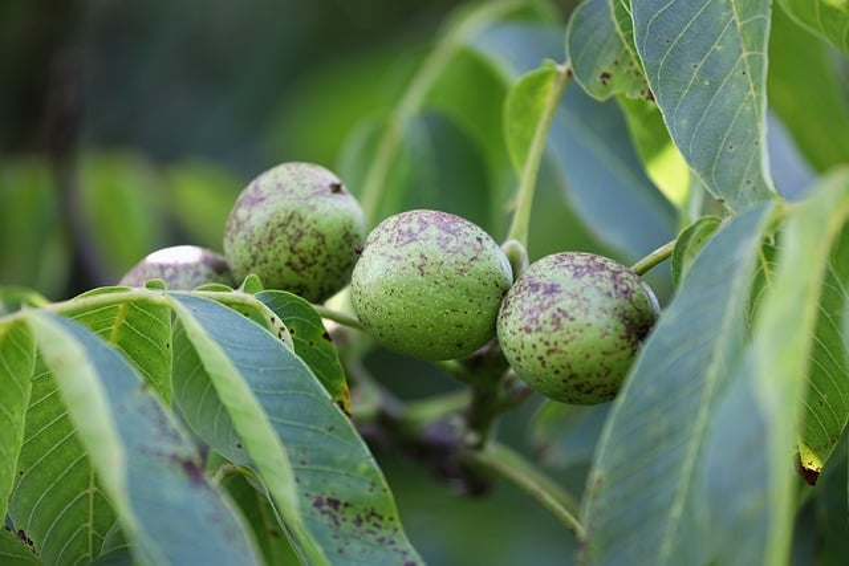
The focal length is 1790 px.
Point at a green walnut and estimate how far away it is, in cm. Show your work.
Location: (576, 325)
Edges: (516, 371), (638, 277)
Size in the image = sqrt((638 - 516)**2 + (371 - 277)**2) = 154 px
Physical size ~ 4.2 cm
Distance from the camera = focal length * physical size / size in the image = 1790 * 4.2 / 154 = 48.8 cm
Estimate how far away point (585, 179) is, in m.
0.694
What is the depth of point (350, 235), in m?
0.568
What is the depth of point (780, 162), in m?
0.706
